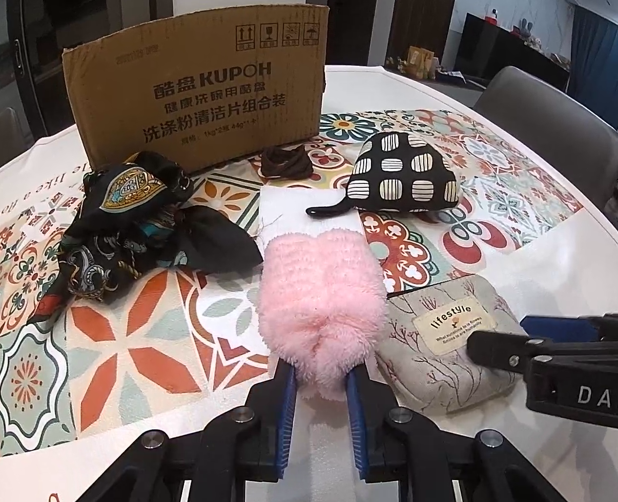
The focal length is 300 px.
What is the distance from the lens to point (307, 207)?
229mm

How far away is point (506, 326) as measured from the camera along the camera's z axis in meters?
0.147

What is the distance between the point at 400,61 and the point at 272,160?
247.5 cm

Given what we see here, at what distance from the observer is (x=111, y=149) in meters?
0.195

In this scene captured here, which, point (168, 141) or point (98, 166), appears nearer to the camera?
point (98, 166)

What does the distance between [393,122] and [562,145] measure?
1.252ft

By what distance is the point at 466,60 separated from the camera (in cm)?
225.8

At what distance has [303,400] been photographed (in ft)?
0.449

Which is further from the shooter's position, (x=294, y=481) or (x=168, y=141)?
(x=168, y=141)

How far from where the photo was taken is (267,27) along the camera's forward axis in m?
0.200

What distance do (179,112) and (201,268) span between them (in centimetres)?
13.8

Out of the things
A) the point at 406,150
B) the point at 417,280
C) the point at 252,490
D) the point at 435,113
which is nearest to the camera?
the point at 252,490

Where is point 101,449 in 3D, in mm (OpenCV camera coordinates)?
(-114, 101, 105)

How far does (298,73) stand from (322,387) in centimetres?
26.4

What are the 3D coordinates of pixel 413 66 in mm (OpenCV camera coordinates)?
(819, -1534, 2013)

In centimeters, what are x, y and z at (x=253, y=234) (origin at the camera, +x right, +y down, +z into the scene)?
(-4.0, -1.2, 21.4)

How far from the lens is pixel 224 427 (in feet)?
0.218

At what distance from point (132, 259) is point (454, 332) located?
8.01 inches

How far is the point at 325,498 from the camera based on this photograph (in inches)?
4.05

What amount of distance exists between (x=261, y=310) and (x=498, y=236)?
0.225 metres

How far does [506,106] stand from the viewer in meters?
0.504

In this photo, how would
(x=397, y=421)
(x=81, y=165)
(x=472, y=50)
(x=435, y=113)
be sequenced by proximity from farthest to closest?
1. (x=472, y=50)
2. (x=435, y=113)
3. (x=81, y=165)
4. (x=397, y=421)

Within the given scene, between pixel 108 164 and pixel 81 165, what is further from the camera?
pixel 81 165
